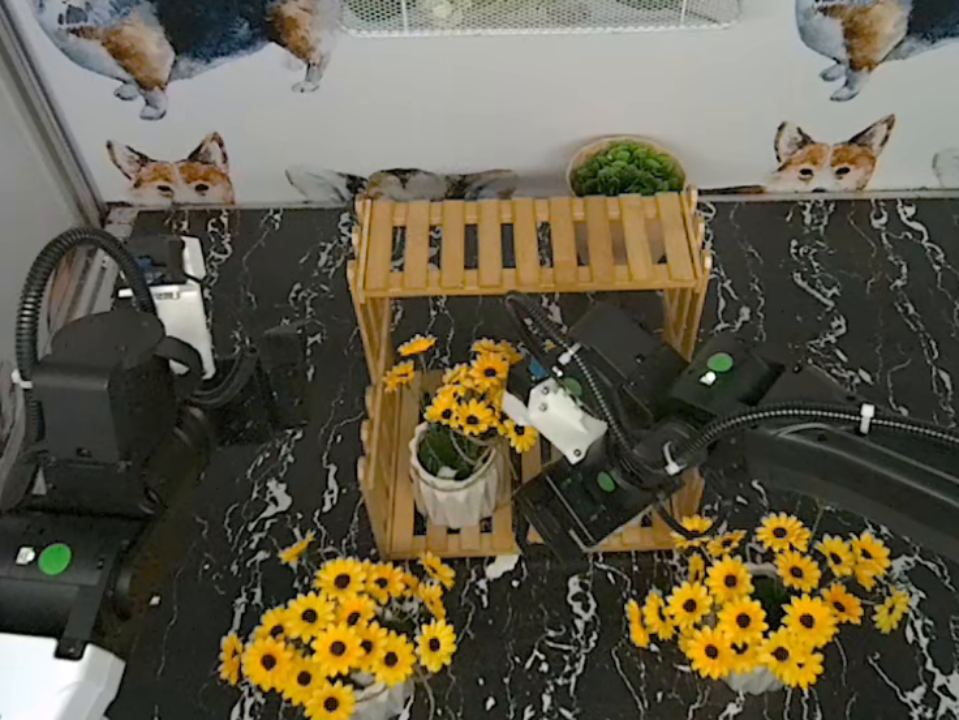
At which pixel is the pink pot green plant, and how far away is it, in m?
(611, 165), 1.112 m
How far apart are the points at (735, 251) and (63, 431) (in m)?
0.87
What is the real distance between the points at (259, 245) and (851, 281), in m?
0.72
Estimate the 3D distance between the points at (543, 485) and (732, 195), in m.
0.67
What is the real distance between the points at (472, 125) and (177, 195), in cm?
39.9
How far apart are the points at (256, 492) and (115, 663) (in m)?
0.52
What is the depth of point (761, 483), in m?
0.58
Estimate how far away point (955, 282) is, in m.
1.16
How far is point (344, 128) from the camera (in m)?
1.19
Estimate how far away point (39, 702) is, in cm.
43.8
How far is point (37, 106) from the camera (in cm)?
111.1
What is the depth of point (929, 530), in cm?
51.3
